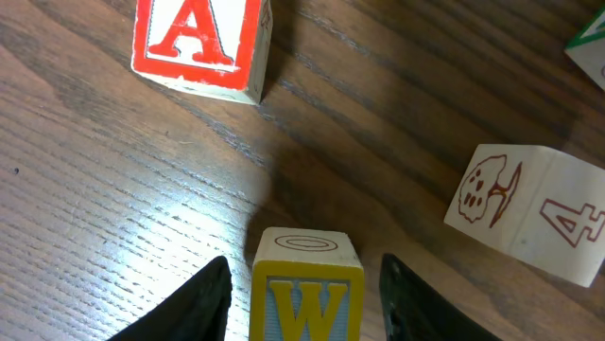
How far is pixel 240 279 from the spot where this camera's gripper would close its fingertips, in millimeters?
28

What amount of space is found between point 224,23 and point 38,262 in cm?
10.9

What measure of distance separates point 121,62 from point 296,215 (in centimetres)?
7.9

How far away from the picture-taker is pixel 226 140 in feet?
0.35

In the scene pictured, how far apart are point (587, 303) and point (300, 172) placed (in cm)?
11.8

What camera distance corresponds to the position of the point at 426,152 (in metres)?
0.11

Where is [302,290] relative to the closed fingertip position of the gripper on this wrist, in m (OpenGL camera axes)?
(0.001, 0.003, 0.014)

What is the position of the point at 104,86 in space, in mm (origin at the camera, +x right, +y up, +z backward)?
(-66, 28, -102)

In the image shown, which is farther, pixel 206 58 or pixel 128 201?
pixel 128 201

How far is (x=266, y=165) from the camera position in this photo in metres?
0.11

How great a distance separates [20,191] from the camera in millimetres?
107

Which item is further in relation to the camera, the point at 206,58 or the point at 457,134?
the point at 457,134

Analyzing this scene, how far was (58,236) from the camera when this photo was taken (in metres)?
0.11

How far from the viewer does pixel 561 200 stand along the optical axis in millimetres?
79

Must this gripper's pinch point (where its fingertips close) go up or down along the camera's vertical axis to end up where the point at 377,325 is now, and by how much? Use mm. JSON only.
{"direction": "down", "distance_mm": 23}

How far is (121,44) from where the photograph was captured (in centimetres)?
10.1

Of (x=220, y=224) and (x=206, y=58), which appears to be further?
(x=220, y=224)

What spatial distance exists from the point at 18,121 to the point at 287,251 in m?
0.10

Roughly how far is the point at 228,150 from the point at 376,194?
0.179 ft

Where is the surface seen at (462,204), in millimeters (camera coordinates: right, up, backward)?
(55, -12, -103)

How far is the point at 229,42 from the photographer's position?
2.88 inches

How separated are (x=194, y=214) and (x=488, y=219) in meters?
0.09

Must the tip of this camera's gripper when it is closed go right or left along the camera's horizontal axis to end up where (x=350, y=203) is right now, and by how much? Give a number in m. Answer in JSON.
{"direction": "right", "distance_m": 0.018}

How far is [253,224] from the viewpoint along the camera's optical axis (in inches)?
4.30

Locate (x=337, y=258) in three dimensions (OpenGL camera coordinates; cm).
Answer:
(1.1, -2.5, -8.6)
